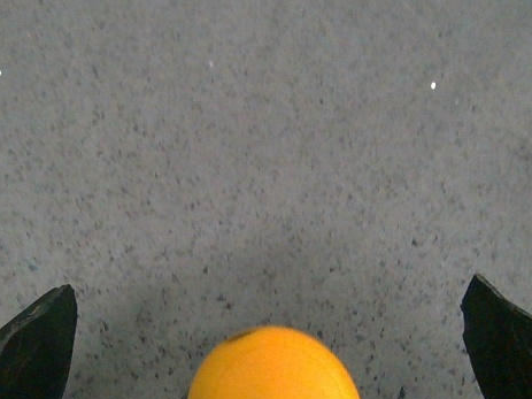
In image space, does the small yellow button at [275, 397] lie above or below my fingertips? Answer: below
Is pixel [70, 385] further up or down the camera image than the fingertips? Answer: down
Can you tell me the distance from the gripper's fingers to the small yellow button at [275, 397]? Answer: 2.1 cm
